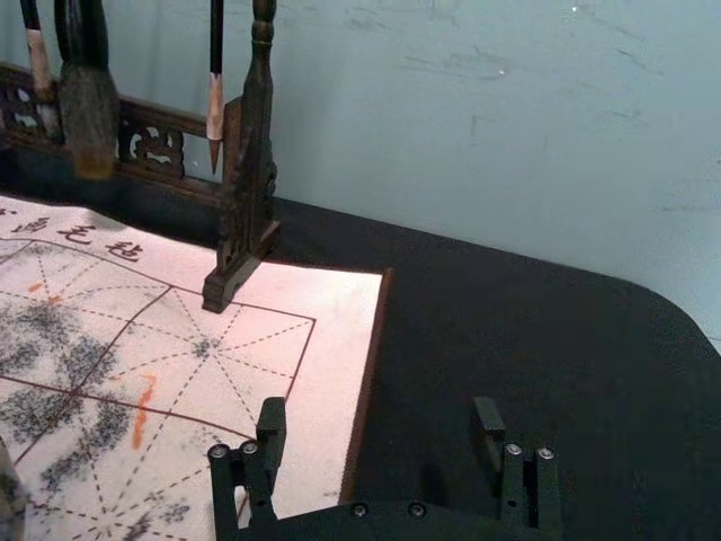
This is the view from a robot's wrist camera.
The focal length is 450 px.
- the black table near column 507, row 327 z-depth (cm): 32
- estimated depth of pixel column 135, row 482 (cm): 19
- foreground pick, pixel column 500, row 122 vs pixel column 251, row 140: pixel column 251, row 140
- pixel column 539, row 303 z-depth (cm): 35
- far object pixel column 30, row 466 vs pixel column 203, row 108: pixel column 203, row 108
- Euclidean distance the black table near column 507, row 327 to pixel column 27, row 201 (cm): 39
- distance pixel column 135, row 482 to pixel column 539, row 303 (cm): 30
- pixel column 27, row 201 distance from lens (cm): 35
